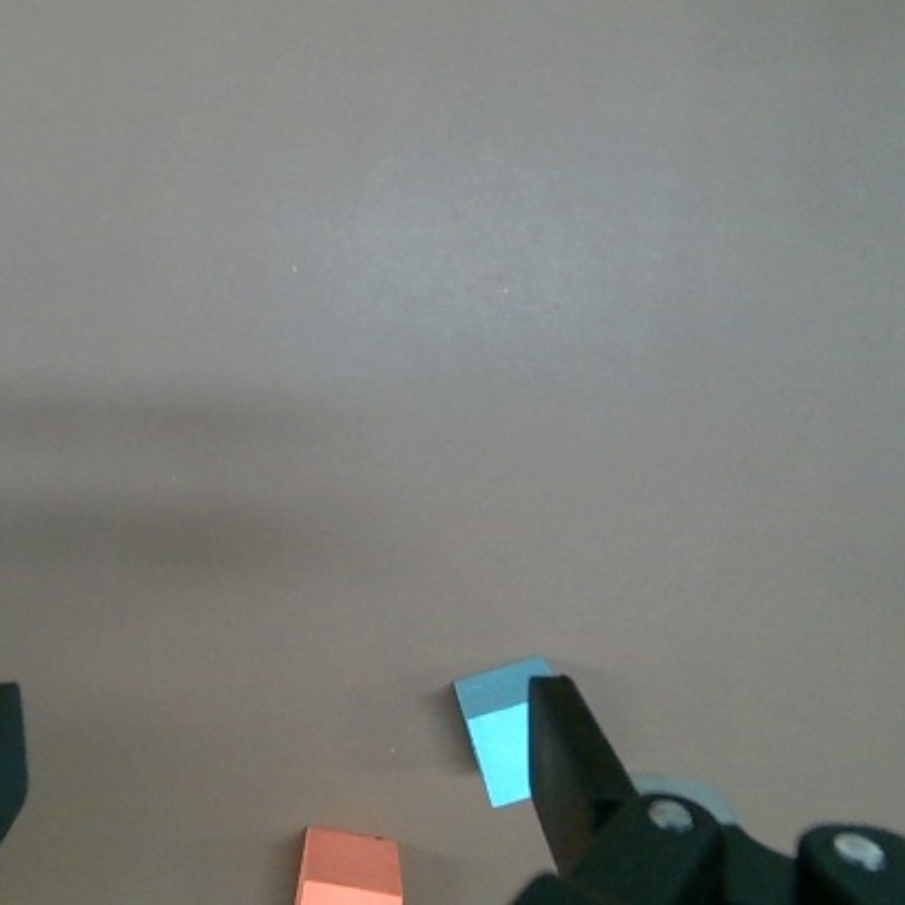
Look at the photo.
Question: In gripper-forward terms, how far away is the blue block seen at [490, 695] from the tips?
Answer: 0.36 meters

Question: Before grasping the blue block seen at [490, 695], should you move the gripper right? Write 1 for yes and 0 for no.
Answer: 1

